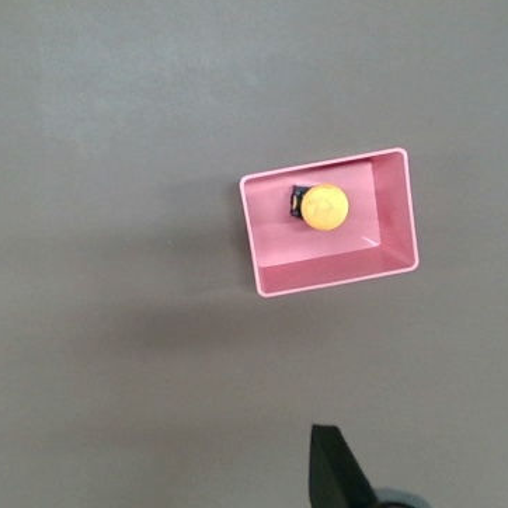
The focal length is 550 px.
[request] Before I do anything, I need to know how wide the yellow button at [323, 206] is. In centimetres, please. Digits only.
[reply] 4.0
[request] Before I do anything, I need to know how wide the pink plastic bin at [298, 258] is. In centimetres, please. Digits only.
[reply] 15.1
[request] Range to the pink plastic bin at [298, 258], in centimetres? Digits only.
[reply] 54.0
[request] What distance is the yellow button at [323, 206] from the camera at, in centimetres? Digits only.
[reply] 45.1
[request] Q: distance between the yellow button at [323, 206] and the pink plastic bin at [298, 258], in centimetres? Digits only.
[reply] 10.1
